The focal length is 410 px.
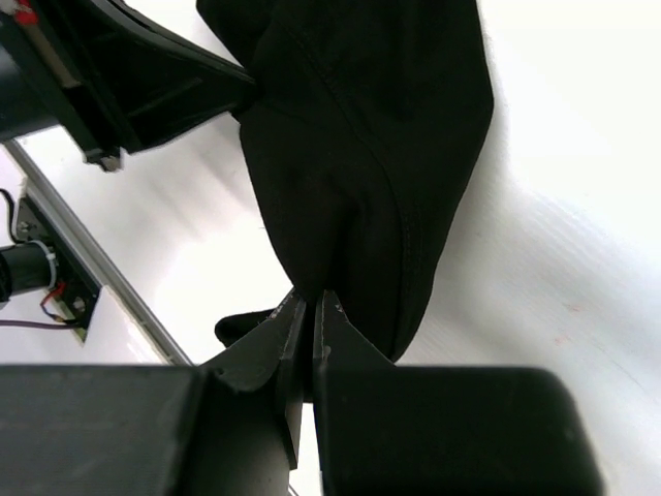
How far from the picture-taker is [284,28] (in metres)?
0.252

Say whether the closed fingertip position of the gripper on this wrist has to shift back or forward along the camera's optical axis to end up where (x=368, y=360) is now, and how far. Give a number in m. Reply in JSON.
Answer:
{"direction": "back", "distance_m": 0.066}

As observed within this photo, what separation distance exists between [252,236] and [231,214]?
0.028 m

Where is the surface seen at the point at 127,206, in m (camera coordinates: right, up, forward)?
(-0.215, 0.051, 0.425)

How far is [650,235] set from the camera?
0.198 metres

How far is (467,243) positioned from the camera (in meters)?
0.246

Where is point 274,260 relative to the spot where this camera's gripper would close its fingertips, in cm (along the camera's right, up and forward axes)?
(-4.0, 1.1, 18.4)

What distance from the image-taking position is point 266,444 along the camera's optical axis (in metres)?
0.064

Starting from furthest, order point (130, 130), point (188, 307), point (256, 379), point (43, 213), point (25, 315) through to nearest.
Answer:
point (25, 315) → point (43, 213) → point (188, 307) → point (130, 130) → point (256, 379)

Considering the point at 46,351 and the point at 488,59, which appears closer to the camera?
the point at 488,59

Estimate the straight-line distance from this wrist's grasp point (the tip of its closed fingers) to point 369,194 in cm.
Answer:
9.5

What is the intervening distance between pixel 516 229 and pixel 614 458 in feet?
0.462

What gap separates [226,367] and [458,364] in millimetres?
220

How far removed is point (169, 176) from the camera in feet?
1.248

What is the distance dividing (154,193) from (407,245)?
0.284 meters

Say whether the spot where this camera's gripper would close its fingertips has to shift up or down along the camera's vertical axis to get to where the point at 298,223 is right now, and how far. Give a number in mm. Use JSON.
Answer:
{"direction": "up", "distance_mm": 34}

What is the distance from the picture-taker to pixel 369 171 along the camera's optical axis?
228 millimetres

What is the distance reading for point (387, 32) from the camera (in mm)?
231

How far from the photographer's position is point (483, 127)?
22.0cm

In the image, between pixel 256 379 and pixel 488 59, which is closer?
pixel 256 379

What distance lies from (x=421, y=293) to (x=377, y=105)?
0.112m

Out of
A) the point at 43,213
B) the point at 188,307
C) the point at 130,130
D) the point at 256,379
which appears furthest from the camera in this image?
the point at 43,213

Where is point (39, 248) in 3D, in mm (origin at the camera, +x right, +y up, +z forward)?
(-375, 7, 515)

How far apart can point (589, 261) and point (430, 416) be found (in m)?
0.224

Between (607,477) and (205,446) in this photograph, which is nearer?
(205,446)

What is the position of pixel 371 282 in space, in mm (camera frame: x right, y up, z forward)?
(23, -16, 230)

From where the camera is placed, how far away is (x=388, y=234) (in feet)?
0.728
